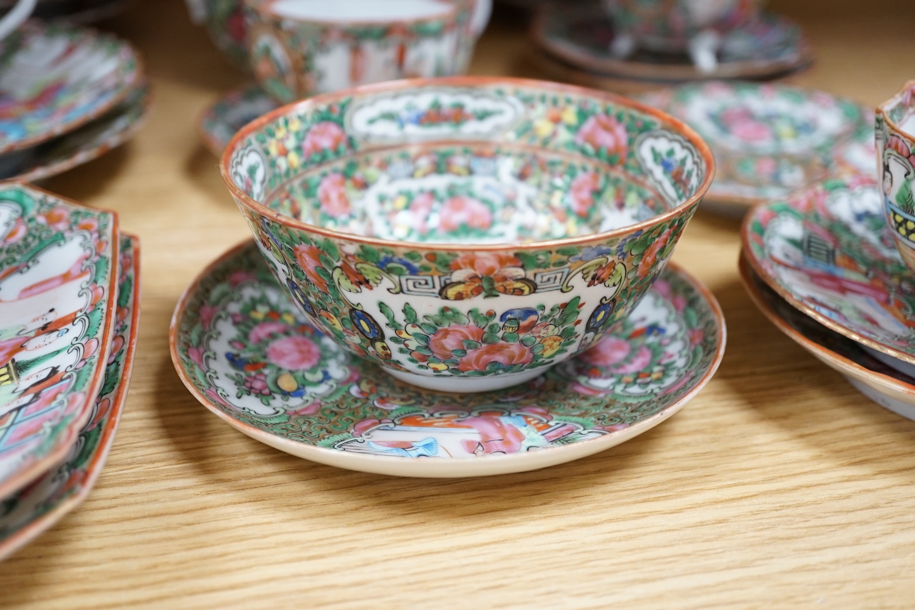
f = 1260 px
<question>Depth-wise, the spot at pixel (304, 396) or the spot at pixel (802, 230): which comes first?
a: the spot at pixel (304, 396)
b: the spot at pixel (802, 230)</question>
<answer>a: the spot at pixel (304, 396)</answer>
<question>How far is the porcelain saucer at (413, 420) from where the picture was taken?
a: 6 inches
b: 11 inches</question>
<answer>b: 11 inches</answer>
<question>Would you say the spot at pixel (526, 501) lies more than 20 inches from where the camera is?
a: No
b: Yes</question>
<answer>a: No</answer>
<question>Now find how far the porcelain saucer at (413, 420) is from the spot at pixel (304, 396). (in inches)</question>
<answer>1 inch</answer>
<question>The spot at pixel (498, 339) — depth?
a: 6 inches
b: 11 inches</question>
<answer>b: 11 inches</answer>
